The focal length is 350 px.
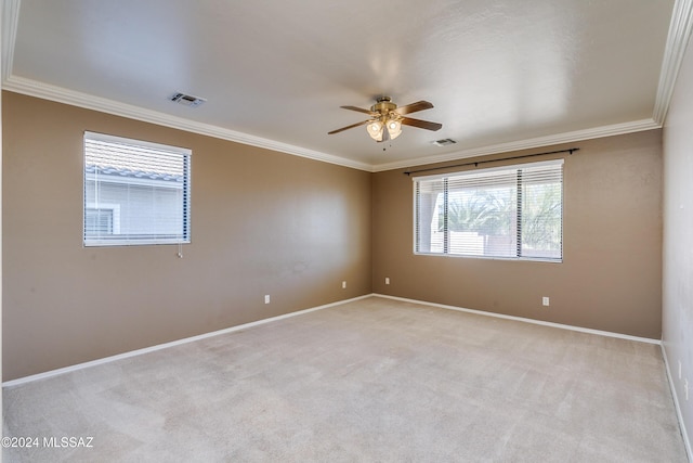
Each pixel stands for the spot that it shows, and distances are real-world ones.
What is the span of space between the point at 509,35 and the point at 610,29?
62 cm

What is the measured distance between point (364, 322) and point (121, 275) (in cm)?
298

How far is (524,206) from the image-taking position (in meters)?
5.04

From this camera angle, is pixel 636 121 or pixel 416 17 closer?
pixel 416 17

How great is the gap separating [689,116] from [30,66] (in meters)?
4.72

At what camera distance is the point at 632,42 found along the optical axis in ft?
7.80

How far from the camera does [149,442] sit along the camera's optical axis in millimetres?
2195

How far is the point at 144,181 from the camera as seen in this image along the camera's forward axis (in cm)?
384

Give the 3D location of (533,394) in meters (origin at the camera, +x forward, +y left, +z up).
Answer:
(2.81, -1.50, -1.31)

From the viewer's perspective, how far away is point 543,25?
2.22 meters

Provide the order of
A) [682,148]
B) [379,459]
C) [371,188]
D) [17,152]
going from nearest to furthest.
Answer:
1. [379,459]
2. [682,148]
3. [17,152]
4. [371,188]

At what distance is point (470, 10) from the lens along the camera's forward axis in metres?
2.07

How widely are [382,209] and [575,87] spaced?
3933mm

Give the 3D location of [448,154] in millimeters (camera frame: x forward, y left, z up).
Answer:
(5656, -1653, 1242)

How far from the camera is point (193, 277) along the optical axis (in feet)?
13.7

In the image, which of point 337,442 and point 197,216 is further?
point 197,216

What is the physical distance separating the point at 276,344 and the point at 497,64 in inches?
137

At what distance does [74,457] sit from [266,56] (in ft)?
9.40

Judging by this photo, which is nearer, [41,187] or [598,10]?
[598,10]

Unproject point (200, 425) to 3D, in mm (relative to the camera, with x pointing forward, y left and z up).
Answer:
(2387, 993, -1321)

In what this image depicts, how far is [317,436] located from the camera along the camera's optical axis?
7.48ft

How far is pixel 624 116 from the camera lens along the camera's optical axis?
385 cm

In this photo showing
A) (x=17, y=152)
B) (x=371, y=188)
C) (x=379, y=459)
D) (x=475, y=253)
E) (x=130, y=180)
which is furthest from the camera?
(x=371, y=188)
